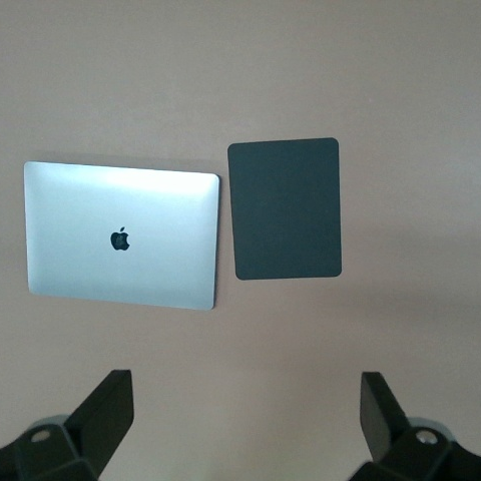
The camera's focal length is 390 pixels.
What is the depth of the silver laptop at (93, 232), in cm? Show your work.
Physical span ≈ 30.5 cm
Endpoints: (26, 228), (216, 242)
Apparent span = √((216 - 26)² + (242 - 228)²) = 191 px
Distance from the camera = focal length · physical span / apparent span = 390 · 30.5 / 191 = 62.3 cm
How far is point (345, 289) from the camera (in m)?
0.603
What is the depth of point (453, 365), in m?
0.614
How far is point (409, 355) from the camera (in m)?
0.615
